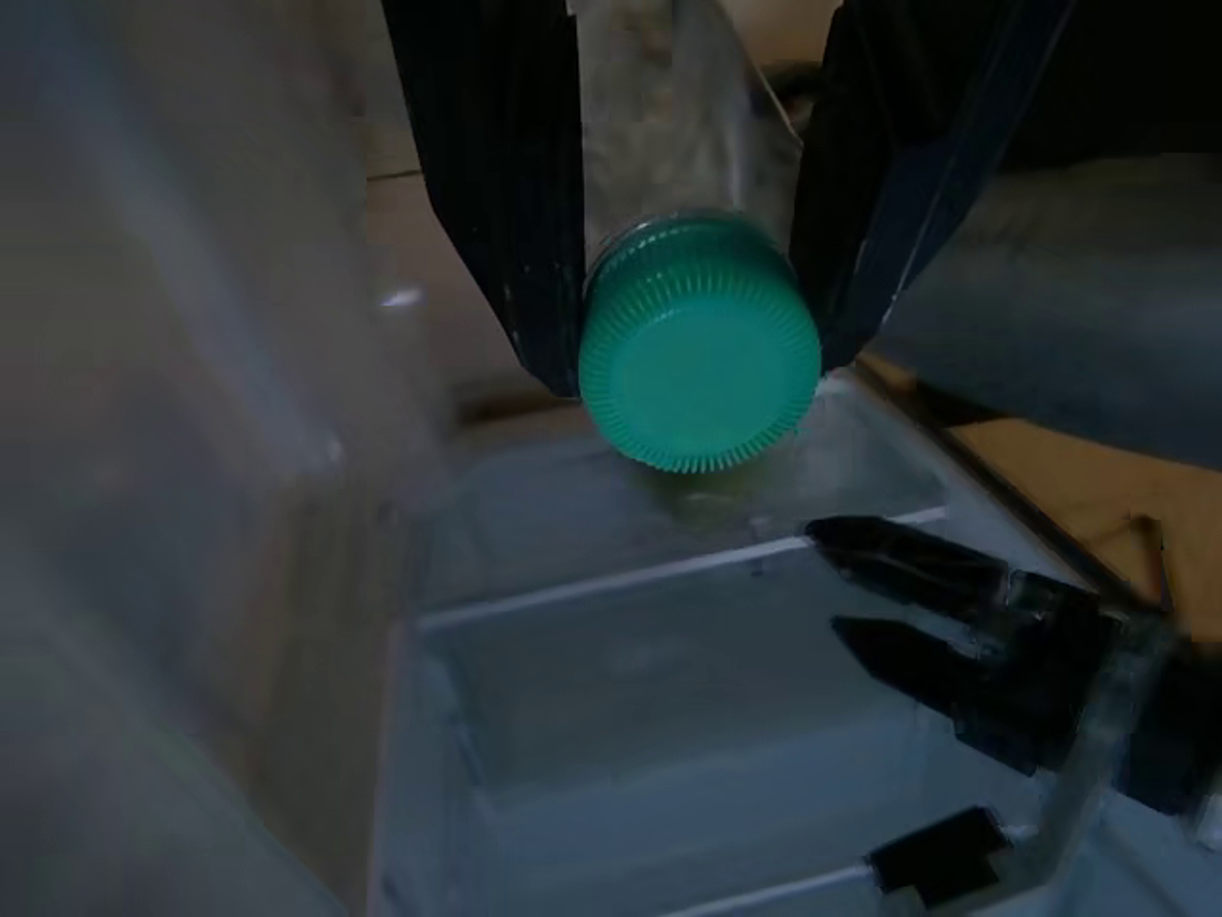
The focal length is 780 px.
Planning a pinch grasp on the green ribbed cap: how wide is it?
around 2.7 centimeters
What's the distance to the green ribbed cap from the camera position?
around 8.8 centimeters
